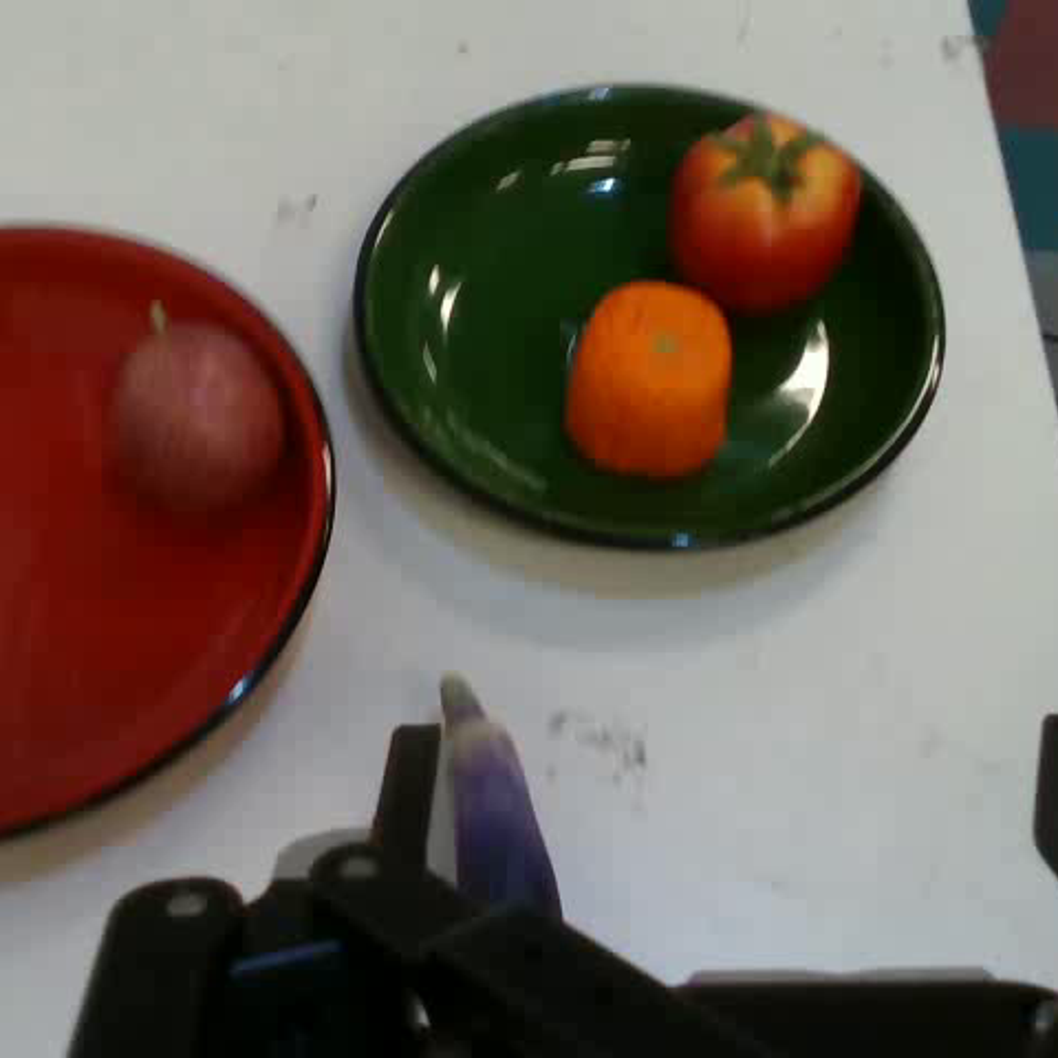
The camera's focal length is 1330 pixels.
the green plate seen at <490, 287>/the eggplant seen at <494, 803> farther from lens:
green plate
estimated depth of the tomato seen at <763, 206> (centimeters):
49.5
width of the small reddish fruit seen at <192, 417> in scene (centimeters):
6.0
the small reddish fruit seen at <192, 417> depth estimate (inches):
17.9
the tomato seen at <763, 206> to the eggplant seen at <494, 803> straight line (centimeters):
24.4
